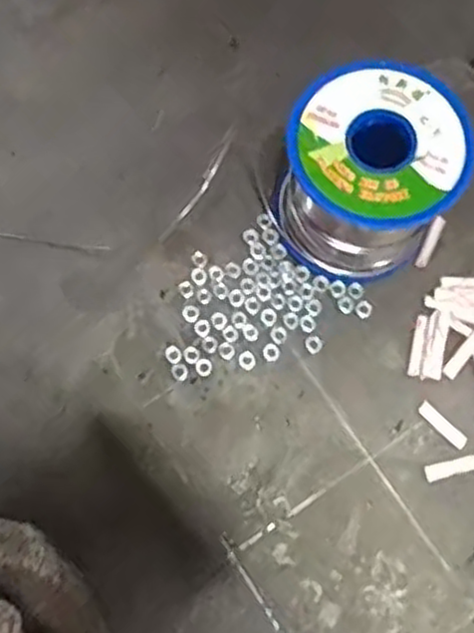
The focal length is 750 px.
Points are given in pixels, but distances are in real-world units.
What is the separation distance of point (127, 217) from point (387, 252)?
0.113m

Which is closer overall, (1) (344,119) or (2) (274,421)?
(1) (344,119)

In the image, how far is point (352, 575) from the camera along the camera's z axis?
11.49 inches

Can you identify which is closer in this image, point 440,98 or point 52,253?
point 440,98

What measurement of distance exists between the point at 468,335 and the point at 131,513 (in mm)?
154

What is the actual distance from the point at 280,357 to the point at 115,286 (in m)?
0.076

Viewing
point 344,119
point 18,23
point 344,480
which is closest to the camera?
point 344,119

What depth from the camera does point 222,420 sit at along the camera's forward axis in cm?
30.5

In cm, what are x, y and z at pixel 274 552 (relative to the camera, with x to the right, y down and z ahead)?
(1.4, 9.1, 29.2)

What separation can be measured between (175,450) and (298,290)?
0.275 ft

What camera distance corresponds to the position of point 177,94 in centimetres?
34.4

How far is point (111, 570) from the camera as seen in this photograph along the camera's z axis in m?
0.292

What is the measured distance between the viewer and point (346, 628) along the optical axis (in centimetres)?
28.7

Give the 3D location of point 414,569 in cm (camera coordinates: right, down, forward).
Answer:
(6.7, 9.6, 29.3)

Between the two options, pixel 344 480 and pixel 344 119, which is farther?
pixel 344 480

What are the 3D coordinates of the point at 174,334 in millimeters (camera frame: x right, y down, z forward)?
(-26, 7, 311)

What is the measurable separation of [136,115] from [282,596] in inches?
8.46

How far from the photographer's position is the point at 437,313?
1.039ft

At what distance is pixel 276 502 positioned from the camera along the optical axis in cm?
29.6

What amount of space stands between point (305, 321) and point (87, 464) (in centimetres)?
10.7

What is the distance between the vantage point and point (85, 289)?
317 millimetres

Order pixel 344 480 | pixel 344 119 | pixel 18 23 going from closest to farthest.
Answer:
pixel 344 119 → pixel 344 480 → pixel 18 23

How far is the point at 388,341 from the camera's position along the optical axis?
315mm
